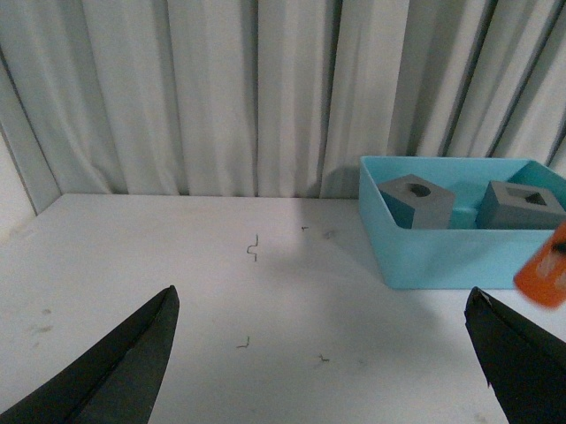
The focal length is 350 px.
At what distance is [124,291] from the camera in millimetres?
474

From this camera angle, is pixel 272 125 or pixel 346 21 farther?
pixel 272 125

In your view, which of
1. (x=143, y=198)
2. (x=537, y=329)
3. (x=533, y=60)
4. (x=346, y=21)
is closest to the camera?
(x=537, y=329)

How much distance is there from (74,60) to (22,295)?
361 mm

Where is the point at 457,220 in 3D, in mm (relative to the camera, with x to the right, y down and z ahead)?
(315, 6, 632)

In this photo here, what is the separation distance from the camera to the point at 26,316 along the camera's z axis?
1.417 feet

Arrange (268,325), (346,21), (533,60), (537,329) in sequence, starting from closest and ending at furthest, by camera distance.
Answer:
(537,329) → (268,325) → (346,21) → (533,60)

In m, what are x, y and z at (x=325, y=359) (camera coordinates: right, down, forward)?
(0.047, 0.156, 0.385)

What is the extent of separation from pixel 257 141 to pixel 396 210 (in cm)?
26.8

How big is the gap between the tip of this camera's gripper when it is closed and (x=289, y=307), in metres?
0.362

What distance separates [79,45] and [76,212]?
0.925ft

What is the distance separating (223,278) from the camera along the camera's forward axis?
1.629 feet

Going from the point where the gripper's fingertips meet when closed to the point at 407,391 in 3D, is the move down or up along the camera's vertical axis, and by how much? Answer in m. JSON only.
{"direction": "down", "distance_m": 0.155}

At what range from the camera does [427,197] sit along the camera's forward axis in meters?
0.521

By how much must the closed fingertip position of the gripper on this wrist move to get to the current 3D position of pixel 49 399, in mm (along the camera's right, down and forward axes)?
(-50, 11, -40)

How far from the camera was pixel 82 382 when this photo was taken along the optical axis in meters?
0.065

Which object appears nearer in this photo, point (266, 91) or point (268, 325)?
point (268, 325)

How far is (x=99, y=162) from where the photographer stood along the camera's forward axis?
2.174 feet

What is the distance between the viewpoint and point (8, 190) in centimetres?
57.0

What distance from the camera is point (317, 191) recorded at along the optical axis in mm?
686

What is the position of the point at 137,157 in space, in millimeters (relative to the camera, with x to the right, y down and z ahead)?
(-265, -108, 640)

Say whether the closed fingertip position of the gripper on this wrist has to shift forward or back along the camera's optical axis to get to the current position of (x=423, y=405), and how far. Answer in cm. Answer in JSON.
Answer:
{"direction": "forward", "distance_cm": 23.9}

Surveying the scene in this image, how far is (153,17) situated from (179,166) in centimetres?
25.2

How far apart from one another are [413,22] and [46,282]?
0.648 metres

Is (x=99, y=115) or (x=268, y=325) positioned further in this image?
(x=99, y=115)

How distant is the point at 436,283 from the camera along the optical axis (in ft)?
1.542

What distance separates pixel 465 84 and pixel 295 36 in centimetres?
29.7
